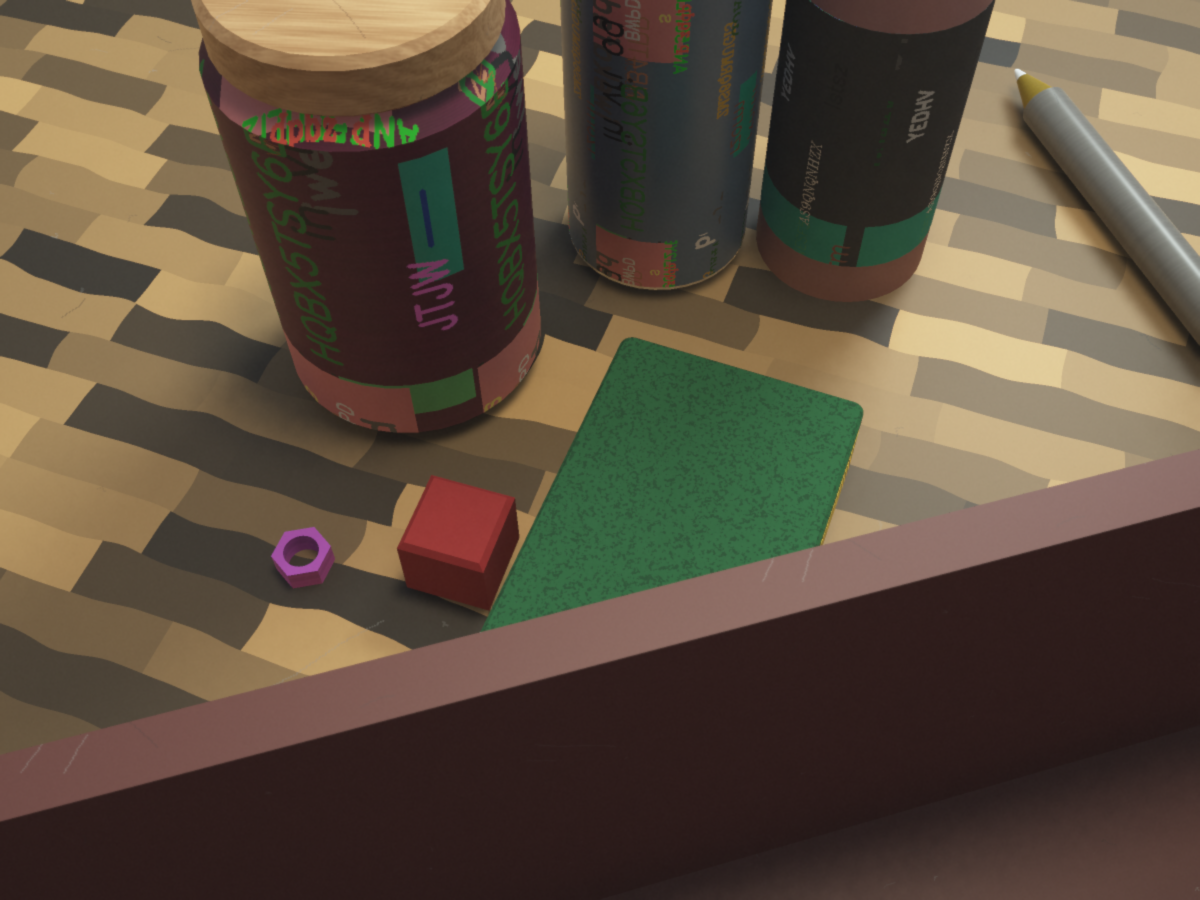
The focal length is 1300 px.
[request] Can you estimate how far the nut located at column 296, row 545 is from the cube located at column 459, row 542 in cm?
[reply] 4.9 cm
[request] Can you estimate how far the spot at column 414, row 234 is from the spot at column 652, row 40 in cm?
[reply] 7.4 cm
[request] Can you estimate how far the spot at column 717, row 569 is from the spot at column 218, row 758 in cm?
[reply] 14.8 cm
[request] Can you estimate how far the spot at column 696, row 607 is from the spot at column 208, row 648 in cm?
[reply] 17.1 cm
